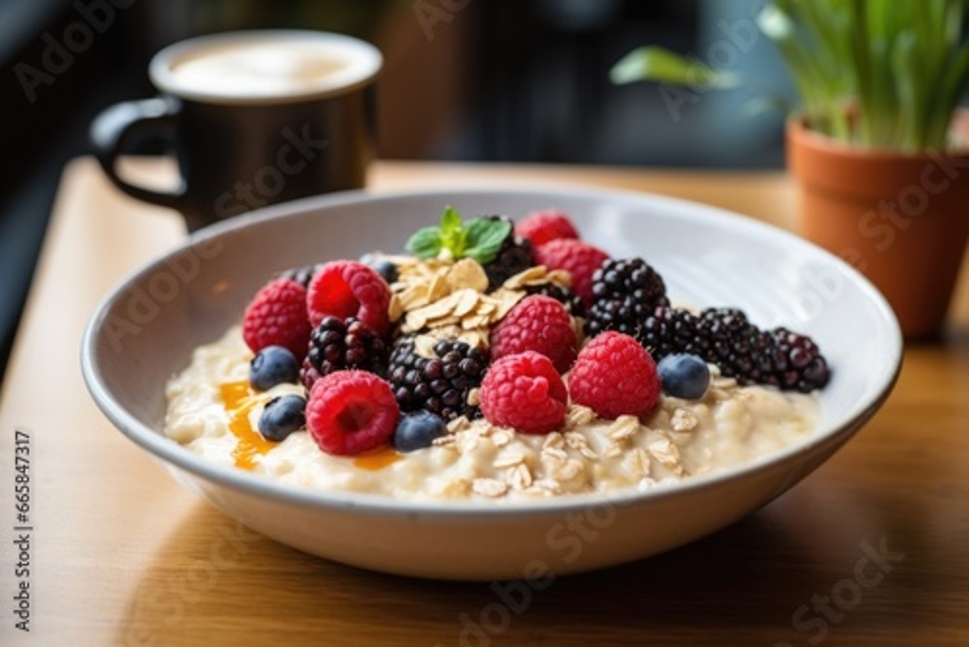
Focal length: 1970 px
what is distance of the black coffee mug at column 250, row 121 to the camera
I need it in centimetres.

67.5 centimetres

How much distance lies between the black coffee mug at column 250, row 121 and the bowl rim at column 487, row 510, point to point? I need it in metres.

0.266 metres

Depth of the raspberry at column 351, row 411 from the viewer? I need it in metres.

0.503 metres

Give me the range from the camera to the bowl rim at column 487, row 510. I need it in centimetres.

44.8 centimetres

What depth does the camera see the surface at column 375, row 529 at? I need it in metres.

0.457 metres

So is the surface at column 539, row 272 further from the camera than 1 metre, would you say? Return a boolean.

false

